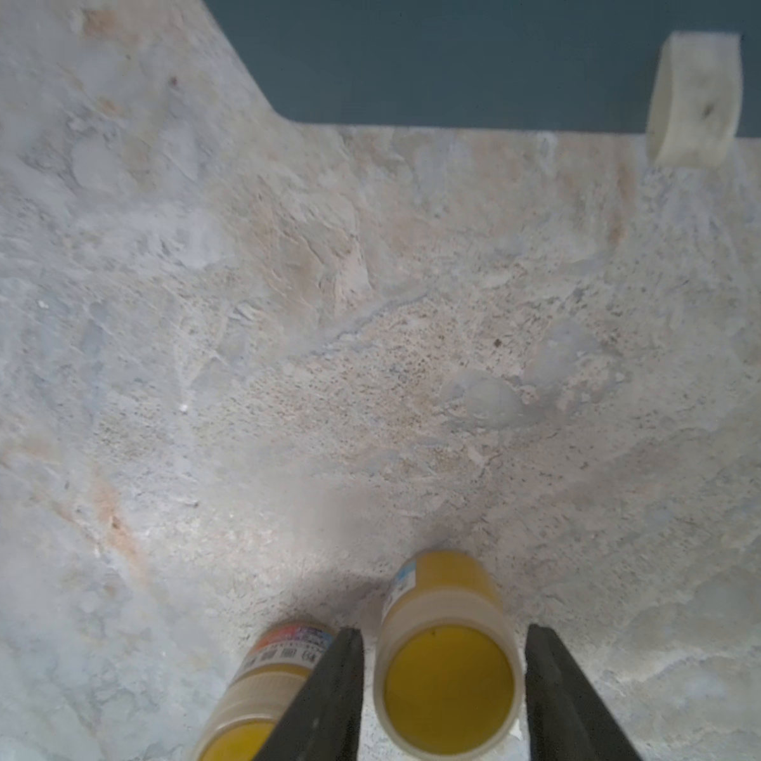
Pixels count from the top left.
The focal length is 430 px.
Prompt: Estimate the distance between the fingertips and the yellow lid at (447, 693).
Response: 0.009 meters

Prompt: In the gripper's own frame, where vertically is the yellow-lidded paint jar at (456, 627) compared with the gripper's line of pointing?
Response: 0.007 meters up

Prompt: Relative to my fingertips, how far to the side is the yellow-lidded paint jar at (456, 627)?
Response: 0.002 meters to the right

